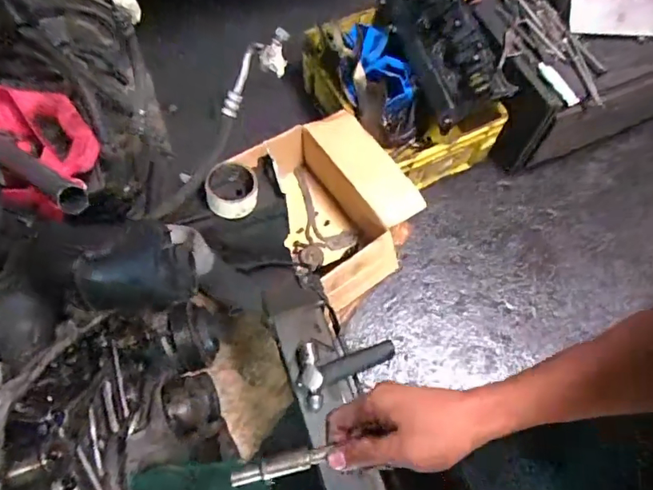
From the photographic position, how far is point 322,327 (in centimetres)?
92.0

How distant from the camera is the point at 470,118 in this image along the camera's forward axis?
59.60 inches

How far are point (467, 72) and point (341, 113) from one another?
382mm

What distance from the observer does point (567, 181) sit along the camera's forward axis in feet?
5.07

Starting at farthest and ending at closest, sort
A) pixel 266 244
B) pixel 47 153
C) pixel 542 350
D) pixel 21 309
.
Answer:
1. pixel 542 350
2. pixel 266 244
3. pixel 47 153
4. pixel 21 309

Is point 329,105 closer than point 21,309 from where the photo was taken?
No

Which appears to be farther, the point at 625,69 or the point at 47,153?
the point at 625,69

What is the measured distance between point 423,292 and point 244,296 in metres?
0.57

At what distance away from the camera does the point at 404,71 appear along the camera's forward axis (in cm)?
156.7

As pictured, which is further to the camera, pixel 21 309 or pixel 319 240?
pixel 319 240

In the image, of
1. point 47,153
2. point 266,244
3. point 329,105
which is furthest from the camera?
point 329,105

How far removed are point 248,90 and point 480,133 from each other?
717mm

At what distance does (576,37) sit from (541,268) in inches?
27.12

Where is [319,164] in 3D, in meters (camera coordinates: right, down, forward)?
(-0.019, -0.230, 1.424)

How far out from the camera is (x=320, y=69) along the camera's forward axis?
1429 millimetres

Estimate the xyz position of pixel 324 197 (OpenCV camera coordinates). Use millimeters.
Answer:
(-4, -142, 1480)

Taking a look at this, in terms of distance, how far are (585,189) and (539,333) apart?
494 mm

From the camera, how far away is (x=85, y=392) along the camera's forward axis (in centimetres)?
49.8

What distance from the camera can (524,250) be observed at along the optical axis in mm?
1491

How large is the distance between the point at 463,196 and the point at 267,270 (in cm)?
78.4

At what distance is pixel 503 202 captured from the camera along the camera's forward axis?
156.7 cm

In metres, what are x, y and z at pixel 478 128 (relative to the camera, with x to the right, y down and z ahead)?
(0.451, -0.345, 1.468)

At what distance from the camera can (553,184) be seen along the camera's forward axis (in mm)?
1555
